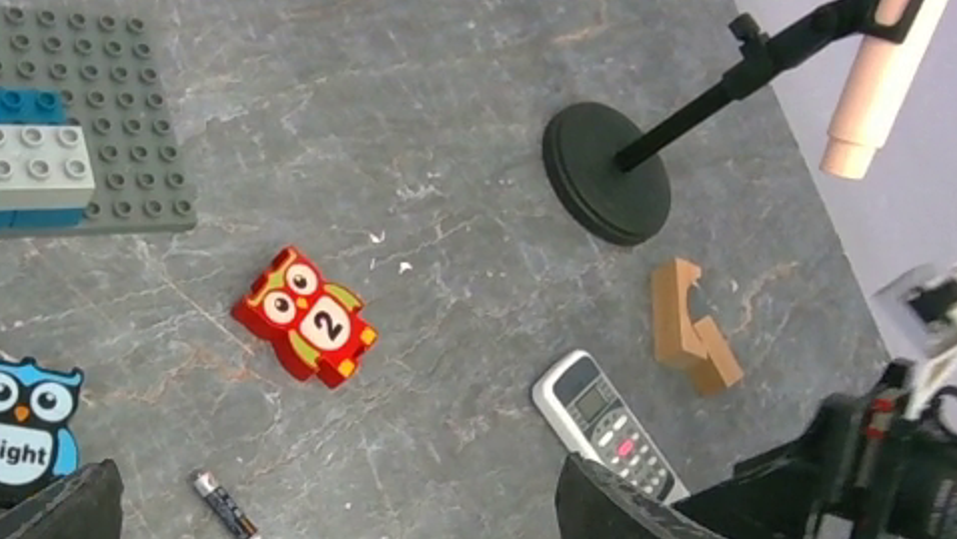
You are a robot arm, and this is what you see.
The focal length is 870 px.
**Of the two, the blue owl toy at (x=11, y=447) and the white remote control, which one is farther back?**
white remote control

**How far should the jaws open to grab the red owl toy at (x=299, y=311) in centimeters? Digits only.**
6.8

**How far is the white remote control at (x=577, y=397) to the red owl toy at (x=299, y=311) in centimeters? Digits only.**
19.4

